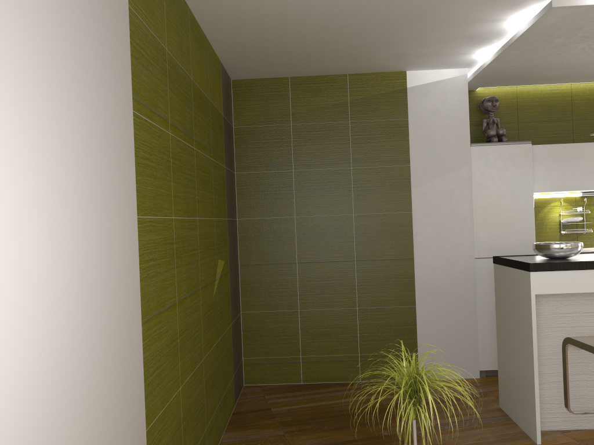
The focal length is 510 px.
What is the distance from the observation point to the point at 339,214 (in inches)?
181

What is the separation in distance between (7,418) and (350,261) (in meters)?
3.64

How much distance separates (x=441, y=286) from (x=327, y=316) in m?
1.04

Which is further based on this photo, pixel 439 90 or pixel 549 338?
pixel 439 90

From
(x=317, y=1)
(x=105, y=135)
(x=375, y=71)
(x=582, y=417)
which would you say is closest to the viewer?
(x=105, y=135)

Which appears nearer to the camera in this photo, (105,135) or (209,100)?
(105,135)

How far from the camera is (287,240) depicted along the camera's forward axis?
4.61 m

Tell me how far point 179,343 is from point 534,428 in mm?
2304

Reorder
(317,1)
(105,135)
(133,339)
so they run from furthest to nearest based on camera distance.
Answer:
(317,1)
(133,339)
(105,135)

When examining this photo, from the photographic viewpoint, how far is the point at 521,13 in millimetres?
3357

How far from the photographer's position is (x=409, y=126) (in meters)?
4.57

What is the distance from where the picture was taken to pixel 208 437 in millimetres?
3099

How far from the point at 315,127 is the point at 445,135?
3.80 ft

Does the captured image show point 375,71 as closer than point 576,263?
No

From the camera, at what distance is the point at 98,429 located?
5.19 ft

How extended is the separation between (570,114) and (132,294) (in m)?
4.67

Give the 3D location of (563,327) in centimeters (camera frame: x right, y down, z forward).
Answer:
(177, 70, 341)

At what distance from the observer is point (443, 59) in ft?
14.0

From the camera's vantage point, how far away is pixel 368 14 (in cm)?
327

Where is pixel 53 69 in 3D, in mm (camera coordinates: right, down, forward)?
(-659, -416, 1394)

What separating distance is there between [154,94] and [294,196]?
7.91 ft

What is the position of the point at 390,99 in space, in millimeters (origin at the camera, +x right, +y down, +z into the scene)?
(828, -1091, 4572)

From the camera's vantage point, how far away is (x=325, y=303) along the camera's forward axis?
4.60 metres
